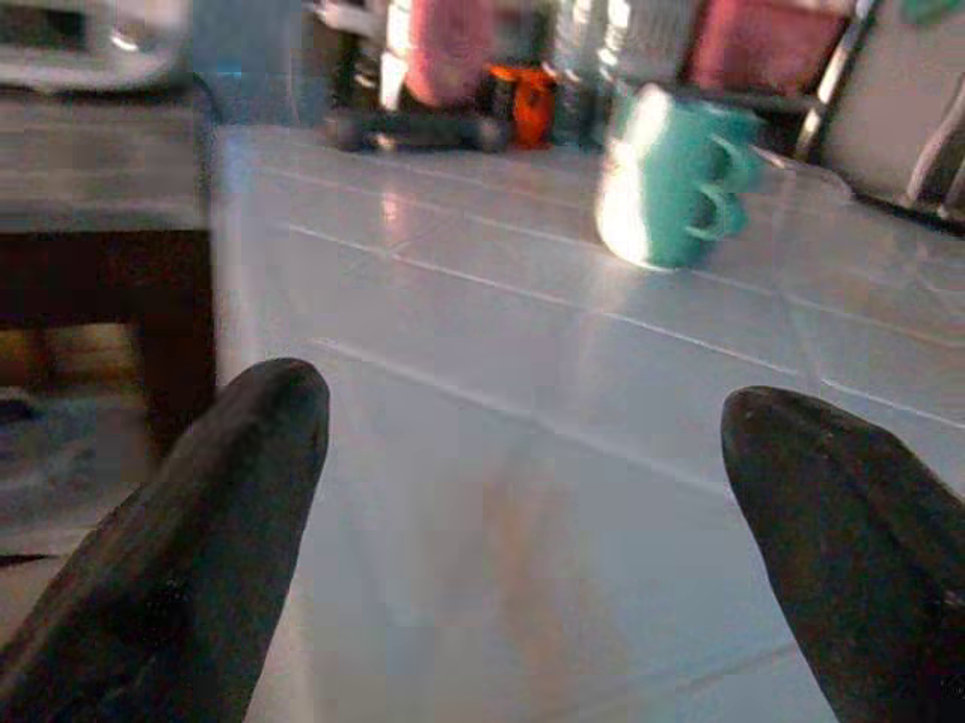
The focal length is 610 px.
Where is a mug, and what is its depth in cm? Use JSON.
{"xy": [673, 173], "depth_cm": 32.2}
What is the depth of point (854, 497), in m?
0.07
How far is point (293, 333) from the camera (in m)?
0.26
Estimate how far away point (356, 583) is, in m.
0.15
